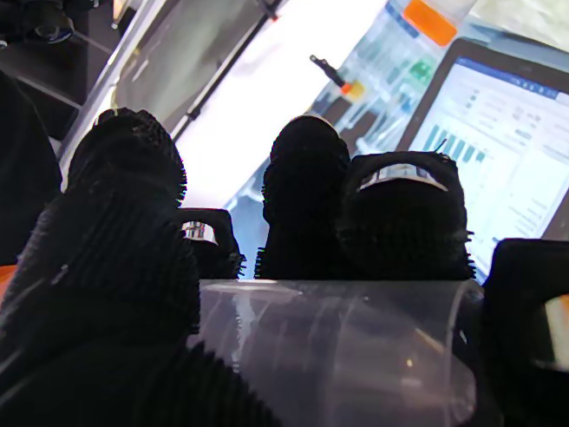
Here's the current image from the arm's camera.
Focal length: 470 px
The distance from the camera to pixel (303, 81) comes out to 1.159 meters.
From where the picture was taken, pixel (473, 105) is about 0.828 meters away.
The front-to-back separation from pixel (554, 36) back to pixel (421, 68) is 0.353 meters.
Pixel (487, 168) has a depth from the camera of 0.763 meters.
The distance between the lens and pixel (167, 93) is 1.879 meters.
The distance from the camera to pixel (530, 82) comes out to 0.762 meters.
